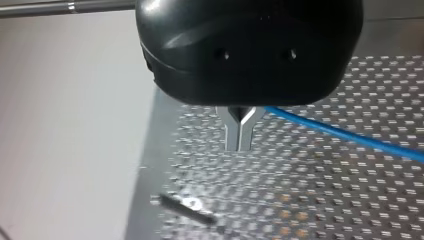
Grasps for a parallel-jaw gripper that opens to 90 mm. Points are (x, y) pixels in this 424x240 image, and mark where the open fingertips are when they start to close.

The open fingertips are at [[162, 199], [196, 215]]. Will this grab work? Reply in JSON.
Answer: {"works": false, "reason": "too_narrow"}

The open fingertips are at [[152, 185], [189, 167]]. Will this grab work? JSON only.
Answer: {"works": false, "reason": "misses"}

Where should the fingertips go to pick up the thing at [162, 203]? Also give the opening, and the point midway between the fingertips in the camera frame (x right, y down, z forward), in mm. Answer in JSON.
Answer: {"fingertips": [[176, 222], [188, 196]], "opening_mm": 36, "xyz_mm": [-44, 107, 406]}

